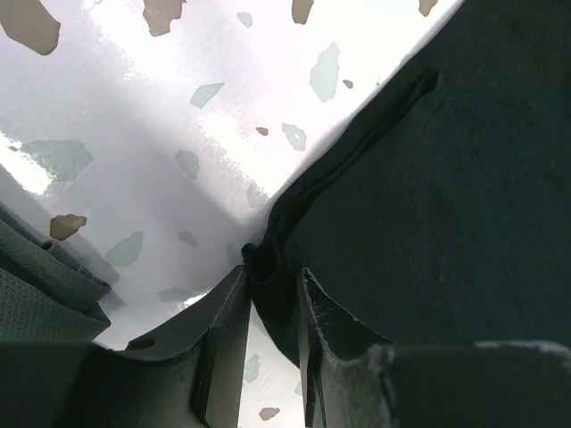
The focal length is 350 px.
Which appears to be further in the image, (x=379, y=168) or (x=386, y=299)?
(x=386, y=299)

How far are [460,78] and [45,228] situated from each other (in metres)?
0.18

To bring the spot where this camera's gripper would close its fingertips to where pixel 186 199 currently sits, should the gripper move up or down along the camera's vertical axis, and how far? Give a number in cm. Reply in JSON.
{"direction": "up", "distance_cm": 3.1}

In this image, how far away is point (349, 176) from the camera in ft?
0.51

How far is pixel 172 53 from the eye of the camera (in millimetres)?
118

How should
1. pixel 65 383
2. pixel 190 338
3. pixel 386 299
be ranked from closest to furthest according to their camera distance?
pixel 65 383
pixel 190 338
pixel 386 299

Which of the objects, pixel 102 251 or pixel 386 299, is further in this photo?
pixel 386 299

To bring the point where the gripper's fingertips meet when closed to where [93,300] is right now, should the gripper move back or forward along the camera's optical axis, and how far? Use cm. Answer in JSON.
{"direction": "back", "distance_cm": 2.6}

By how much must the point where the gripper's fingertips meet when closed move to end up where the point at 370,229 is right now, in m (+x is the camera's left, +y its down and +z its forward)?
(-0.046, -0.018, 0.018)

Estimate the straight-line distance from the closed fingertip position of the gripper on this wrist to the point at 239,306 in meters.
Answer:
0.03

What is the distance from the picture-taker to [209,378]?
0.07 meters

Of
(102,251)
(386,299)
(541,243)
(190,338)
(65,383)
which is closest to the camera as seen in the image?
(65,383)

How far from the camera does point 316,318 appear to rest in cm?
9.0

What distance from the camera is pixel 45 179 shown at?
115 millimetres

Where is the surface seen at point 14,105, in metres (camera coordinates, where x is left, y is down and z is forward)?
(0.086, -0.034, 0.106)

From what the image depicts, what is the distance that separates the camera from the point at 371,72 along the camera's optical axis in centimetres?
14.7

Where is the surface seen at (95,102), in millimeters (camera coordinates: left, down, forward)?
(65, -38, 114)

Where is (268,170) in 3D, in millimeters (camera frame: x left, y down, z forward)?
(10, -19, 143)

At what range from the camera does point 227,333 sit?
0.09 meters

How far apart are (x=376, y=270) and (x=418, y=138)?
6.7 cm

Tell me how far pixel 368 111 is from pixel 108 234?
0.380 ft

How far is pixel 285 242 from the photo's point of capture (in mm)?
151

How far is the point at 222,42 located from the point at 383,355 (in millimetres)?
122

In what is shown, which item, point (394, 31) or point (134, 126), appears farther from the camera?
point (394, 31)

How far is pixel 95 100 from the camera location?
0.373 feet

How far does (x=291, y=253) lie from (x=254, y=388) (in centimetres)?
7.4

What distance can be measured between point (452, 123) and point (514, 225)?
0.270 ft
